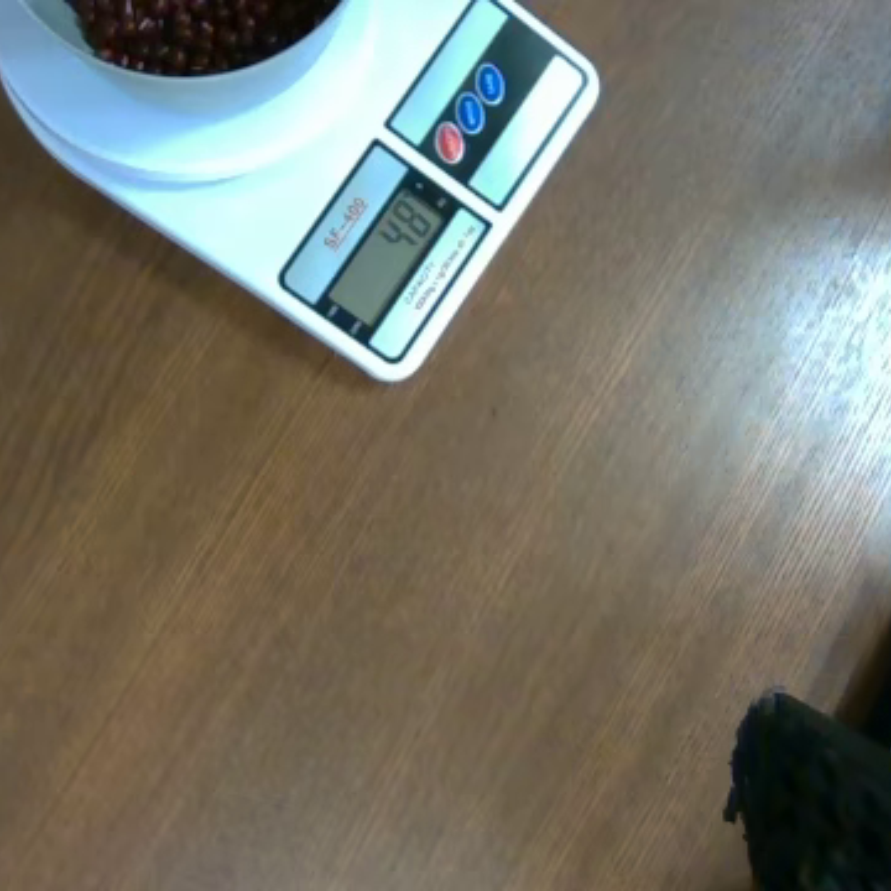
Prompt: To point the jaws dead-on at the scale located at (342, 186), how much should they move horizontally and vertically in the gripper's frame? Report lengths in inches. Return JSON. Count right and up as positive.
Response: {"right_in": -0.5, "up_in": 1.0}

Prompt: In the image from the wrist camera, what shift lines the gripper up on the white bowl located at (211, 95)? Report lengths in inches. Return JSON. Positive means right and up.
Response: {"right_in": -2.0, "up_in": 2.4}

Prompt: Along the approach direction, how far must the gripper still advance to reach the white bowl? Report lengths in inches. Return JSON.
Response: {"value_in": 8.0}

